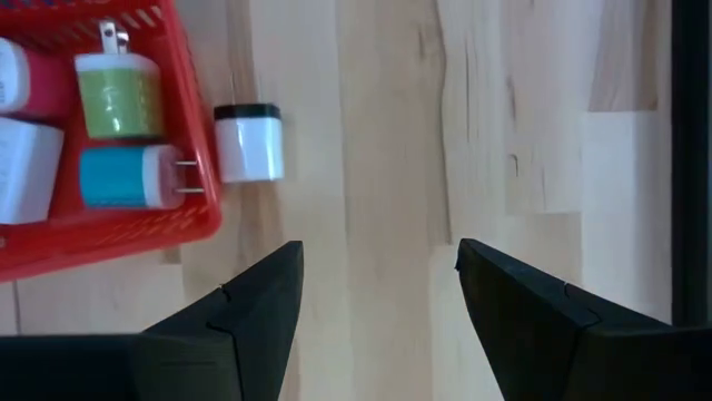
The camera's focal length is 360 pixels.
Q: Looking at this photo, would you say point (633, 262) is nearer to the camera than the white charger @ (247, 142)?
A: no
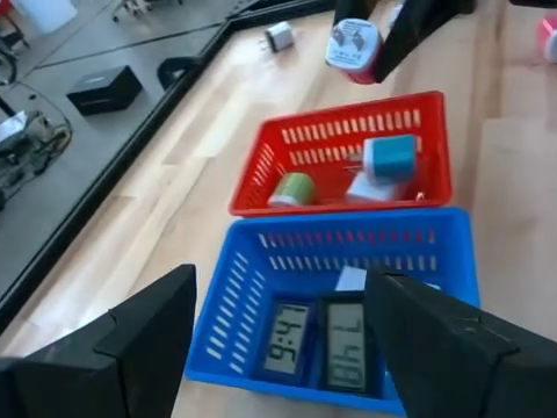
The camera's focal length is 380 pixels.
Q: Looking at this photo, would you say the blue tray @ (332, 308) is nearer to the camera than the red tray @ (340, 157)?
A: yes
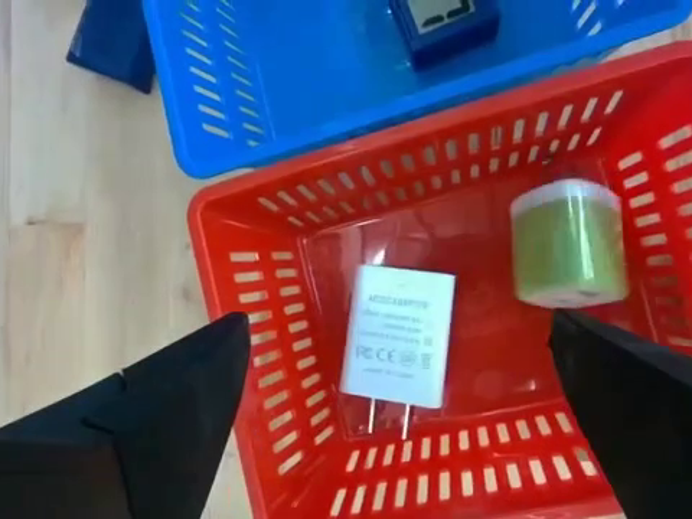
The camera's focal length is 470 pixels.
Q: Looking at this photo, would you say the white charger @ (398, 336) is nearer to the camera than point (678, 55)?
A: no
